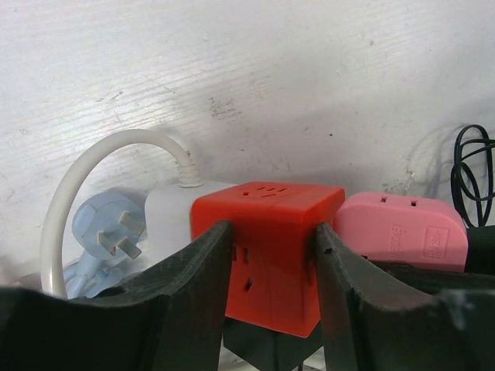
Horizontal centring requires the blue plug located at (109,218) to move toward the right.
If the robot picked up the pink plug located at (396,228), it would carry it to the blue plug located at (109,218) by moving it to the left in the frame.
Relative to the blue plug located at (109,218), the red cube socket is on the right in the image.
